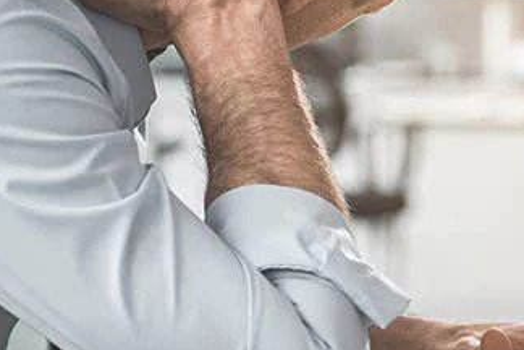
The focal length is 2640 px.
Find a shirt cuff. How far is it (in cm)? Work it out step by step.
Location: (303, 243)
Edge pixels: (222, 195), (408, 303)
Span in the image = √((408 - 222)² + (303 - 195)²) = 215 px
Actual span ≈ 13.4 cm
Distance from the camera = focal length × actual span / span in the image = 2640 × 13.4 / 215 = 164.5 cm
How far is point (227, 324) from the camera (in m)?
1.55
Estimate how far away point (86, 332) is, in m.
1.53
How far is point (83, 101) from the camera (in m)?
1.57
